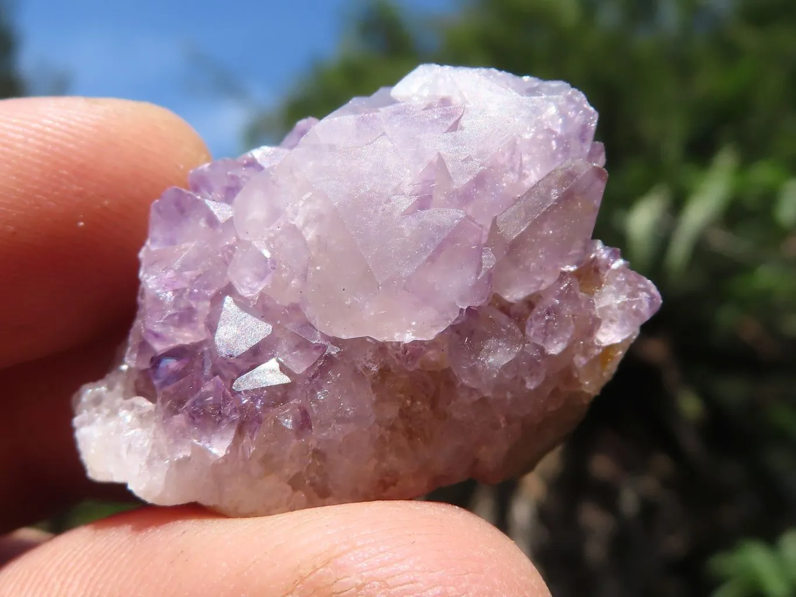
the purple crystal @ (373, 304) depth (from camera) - 6.0 centimeters
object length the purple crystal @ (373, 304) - 3.7 centimeters
